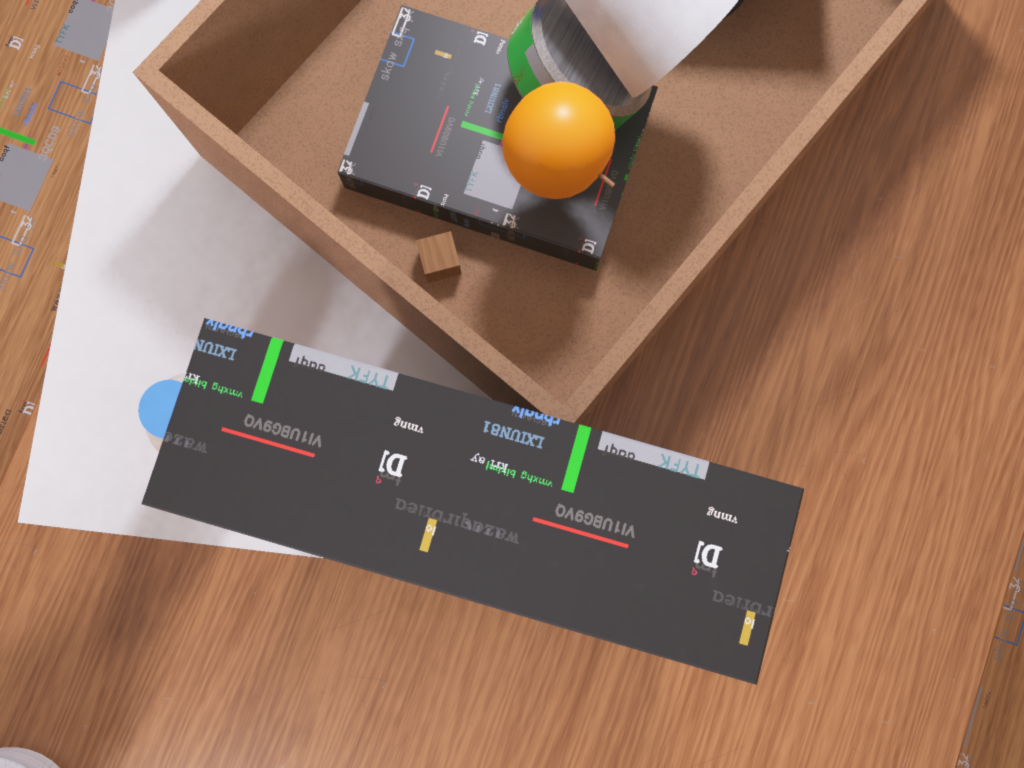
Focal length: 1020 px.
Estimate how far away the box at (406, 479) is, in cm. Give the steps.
Real size ≈ 20.0 cm
Opposite edges: (172, 413), (780, 586)
Size in the image = √((780 − 172)² + (586 − 413)²) = 632 px
Depth = focal length × real size / size in the image = 1020 × 20.0 / 632 = 32.3 cm
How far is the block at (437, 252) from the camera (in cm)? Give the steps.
Real size ≈ 2.6 cm
Opposite edges: (433, 236), (444, 278)
Size in the image = √((444 − 433)² + (278 − 236)²) = 43 px
Depth = focal length × real size / size in the image = 1020 × 2.6 / 43 = 61.7 cm
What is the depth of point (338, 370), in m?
0.329
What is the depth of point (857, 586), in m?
0.620
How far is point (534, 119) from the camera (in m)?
0.526
